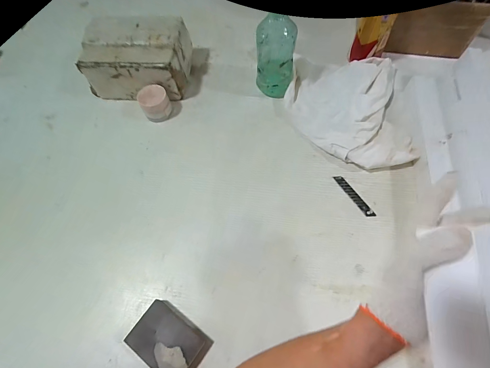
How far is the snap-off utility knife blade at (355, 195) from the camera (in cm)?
49.6
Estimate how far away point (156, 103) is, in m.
0.562
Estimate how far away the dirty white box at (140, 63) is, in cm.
61.6
